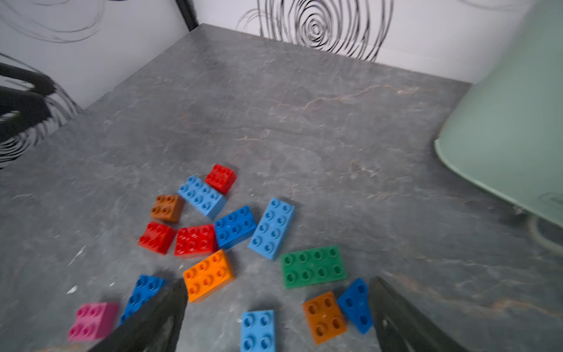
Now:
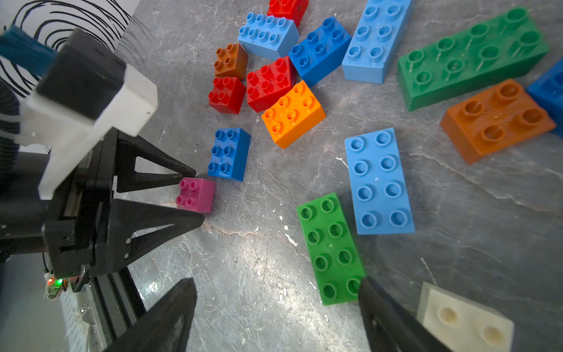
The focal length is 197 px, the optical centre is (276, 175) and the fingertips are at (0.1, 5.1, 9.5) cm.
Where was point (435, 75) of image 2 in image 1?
[297, 278]
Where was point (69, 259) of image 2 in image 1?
out of view
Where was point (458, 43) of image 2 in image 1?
[309, 259]
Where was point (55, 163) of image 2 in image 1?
out of view
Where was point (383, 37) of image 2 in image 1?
[274, 237]
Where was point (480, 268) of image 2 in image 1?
out of view
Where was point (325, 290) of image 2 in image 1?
out of view
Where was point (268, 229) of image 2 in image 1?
out of view
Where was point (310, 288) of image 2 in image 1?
out of view
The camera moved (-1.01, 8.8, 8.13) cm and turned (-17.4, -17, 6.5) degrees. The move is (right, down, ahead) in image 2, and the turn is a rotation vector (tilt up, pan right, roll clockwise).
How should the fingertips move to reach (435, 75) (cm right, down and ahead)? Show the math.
In image 1: (297, 278)
Lens distortion: small, but non-square pixels can throw off triangulation
Estimated depth ≈ 12.6 cm
Right of the camera ≈ 10.2 cm
Down from the camera ≈ -6.0 cm
Offset = (right, down, depth) - fingertips = (10.2, -6.0, 12.6) - (0.1, 5.1, 9.5) = (10.1, -11.1, 3.1) cm
Between the fingers? no
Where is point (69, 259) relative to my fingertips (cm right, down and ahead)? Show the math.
In image 1: out of view, so can't triangulate
Estimated depth ≈ 13.2 cm
Right of the camera ≈ -13.9 cm
Down from the camera ≈ 5.3 cm
Offset = (right, down, depth) - fingertips = (-13.9, 5.3, 13.2) - (0.1, 5.1, 9.5) = (-14.0, 0.2, 3.7) cm
Between the fingers? no
